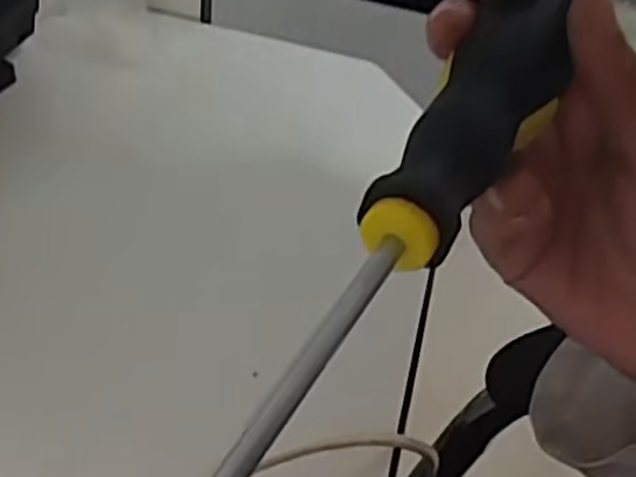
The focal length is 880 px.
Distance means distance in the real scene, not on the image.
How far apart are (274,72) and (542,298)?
0.866ft

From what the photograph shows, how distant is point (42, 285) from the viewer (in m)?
0.426

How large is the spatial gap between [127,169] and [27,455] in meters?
0.164

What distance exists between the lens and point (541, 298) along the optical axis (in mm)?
275

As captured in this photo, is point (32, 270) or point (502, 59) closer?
point (502, 59)

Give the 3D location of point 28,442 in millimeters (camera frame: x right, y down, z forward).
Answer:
(-94, 66, 280)

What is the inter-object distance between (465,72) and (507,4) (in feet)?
0.088

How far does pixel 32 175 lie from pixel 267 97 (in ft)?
0.523

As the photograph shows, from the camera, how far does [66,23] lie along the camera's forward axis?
0.423 metres

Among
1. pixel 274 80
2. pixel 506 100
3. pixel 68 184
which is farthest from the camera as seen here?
pixel 274 80

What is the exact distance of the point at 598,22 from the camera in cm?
22.6

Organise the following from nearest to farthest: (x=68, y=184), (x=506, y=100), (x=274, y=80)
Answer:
1. (x=506, y=100)
2. (x=68, y=184)
3. (x=274, y=80)

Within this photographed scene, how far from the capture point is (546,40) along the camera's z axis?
0.231 metres

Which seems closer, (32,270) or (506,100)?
(506,100)

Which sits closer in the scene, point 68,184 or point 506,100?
point 506,100

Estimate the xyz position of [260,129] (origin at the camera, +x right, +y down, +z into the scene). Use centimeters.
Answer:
(-3.5, -6.4, 52.9)

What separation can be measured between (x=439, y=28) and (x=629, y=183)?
0.068m

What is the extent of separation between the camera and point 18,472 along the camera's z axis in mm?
271

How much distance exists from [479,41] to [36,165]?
0.238 metres

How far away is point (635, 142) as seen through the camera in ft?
0.778

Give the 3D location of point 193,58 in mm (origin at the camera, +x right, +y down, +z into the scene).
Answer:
(-66, -96, 476)

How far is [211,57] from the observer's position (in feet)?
1.570

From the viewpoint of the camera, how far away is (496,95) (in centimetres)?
21.8
